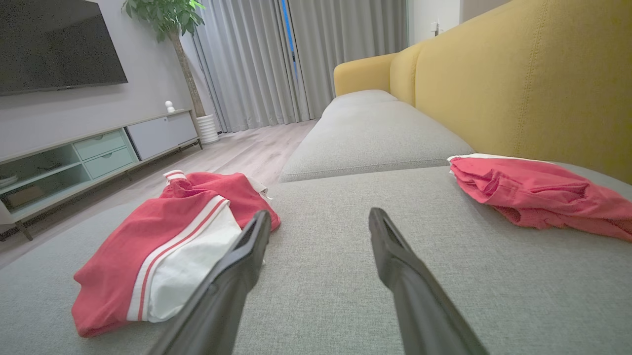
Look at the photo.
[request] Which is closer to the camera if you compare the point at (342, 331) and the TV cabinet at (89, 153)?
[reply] I'd say the point at (342, 331).
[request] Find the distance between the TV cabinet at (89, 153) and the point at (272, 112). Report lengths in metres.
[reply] I get 2.462 metres.
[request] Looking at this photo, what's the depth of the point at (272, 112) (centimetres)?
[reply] The camera is 378.0 centimetres from the point at (272, 112).
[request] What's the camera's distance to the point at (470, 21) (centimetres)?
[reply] Somewhere near 78.5 centimetres.
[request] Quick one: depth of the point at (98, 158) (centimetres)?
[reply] That's 183.2 centimetres.
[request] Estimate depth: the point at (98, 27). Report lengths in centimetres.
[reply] Close to 209.9 centimetres.
